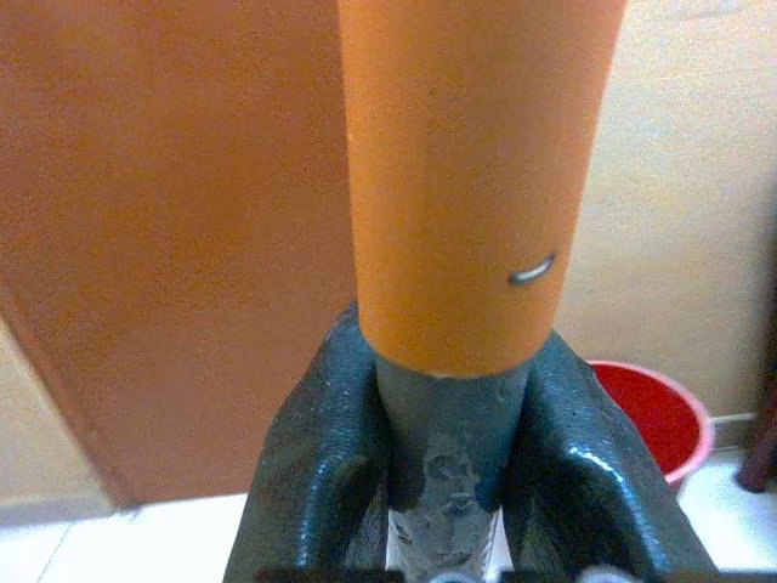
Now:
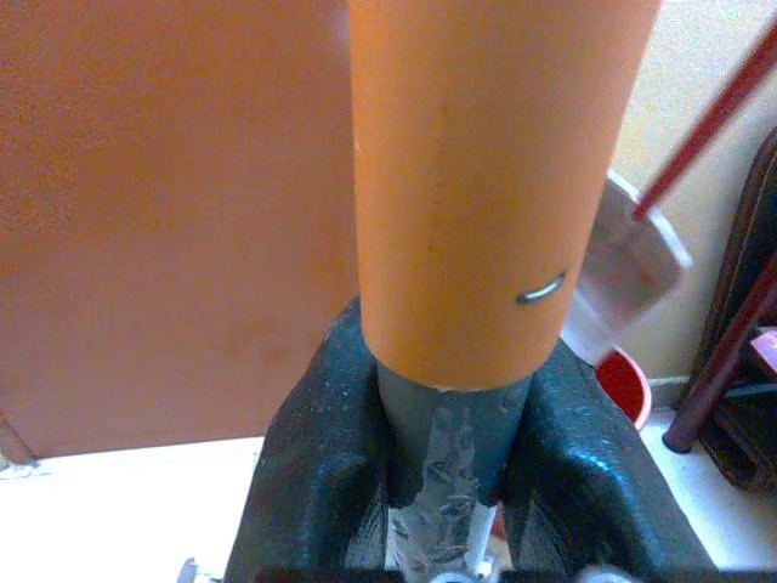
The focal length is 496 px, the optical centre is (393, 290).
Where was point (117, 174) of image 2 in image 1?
[206, 256]
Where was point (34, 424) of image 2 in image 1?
[136, 474]
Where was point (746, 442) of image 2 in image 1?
out of view
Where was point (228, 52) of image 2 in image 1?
[293, 152]
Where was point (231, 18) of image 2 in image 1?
[294, 127]
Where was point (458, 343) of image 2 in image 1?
moved
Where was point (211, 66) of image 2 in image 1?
[279, 164]
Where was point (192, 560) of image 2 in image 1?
out of view
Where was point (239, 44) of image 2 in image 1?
[301, 145]
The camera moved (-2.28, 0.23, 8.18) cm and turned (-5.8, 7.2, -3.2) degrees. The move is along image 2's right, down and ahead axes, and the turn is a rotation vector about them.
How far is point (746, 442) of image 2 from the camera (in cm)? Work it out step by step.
Same point in image 1: out of view, so can't triangulate
Depth: about 90.3 cm
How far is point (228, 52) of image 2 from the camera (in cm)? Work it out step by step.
Same point in image 1: (293, 152)
Lens distortion: small
With the camera's turn undone = (293, 152) rotated by (5.8, -7.2, 3.2) degrees = (231, 83)
Shift in y = 83 - 52 = 31 px
Pixels from centre = 83 - 290 = -207 px
Depth = (focal length * move down - pixels from centre * move ahead) / shift = (496 * 0.23 - (-207) * 8.18) / 31 = (114.08 - (-1693.26)) / 31 = 1807.34 / 31 = 58.3 cm
